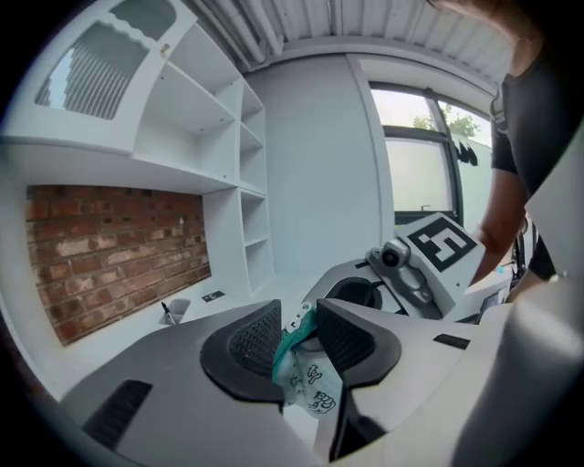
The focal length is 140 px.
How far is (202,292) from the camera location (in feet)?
1.825

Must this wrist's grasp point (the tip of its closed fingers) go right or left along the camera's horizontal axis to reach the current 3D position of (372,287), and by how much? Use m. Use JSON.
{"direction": "right", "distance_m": 0.068}

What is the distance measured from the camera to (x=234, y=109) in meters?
0.493

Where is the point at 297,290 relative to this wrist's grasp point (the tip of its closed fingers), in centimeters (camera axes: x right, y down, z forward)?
(-0.3, 23.9, 54.9)

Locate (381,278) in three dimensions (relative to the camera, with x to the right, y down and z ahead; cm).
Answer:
(8.6, 4.7, 12.3)

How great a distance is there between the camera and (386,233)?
0.861 meters

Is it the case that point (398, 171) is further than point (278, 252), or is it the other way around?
point (398, 171)

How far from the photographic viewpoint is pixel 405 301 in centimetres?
9.7

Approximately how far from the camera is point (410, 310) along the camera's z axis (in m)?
0.090

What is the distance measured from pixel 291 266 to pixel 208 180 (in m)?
0.686

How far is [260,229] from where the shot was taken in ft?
2.725

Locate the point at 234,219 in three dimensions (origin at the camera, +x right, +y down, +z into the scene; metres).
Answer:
(-0.266, -0.055, 0.563)

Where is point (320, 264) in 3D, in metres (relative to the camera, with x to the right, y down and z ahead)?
(0.162, 0.217, 0.888)

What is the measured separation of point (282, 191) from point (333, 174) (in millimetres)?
349

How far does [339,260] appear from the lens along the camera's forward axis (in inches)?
34.80

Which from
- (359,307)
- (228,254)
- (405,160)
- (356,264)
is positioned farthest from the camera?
(405,160)

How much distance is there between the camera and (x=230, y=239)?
0.579m

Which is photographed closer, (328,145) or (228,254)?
(228,254)

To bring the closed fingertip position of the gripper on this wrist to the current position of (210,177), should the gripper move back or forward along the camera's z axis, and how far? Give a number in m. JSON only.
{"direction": "forward", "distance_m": 0.285}

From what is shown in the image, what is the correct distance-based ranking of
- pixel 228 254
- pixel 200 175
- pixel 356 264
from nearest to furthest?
pixel 356 264, pixel 200 175, pixel 228 254

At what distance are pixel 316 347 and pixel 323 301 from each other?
41 mm

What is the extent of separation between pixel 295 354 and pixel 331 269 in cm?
9.2

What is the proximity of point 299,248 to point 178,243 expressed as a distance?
0.677m

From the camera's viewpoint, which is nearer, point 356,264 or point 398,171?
point 356,264

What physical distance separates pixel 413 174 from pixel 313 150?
1.014 m

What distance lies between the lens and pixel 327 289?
0.130 metres

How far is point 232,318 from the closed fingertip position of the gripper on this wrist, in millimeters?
61
